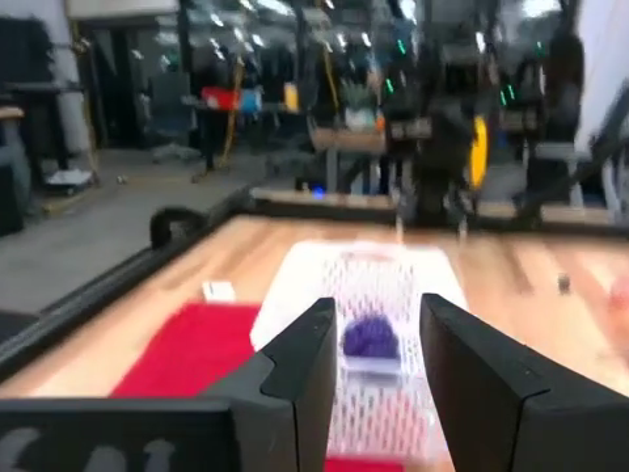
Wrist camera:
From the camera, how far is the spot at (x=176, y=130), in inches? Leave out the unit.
202.3
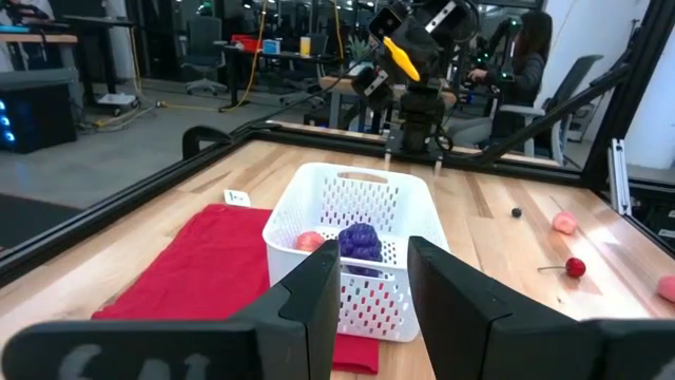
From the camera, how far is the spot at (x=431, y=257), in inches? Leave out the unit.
3.5
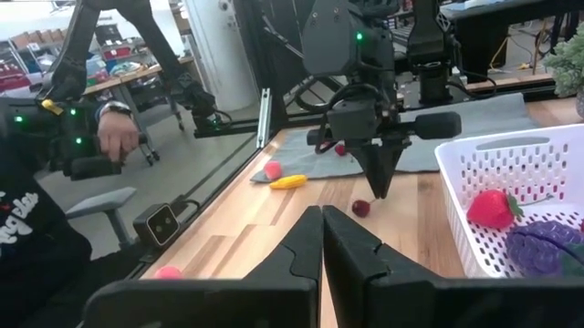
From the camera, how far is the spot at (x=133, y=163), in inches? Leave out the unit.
138.2
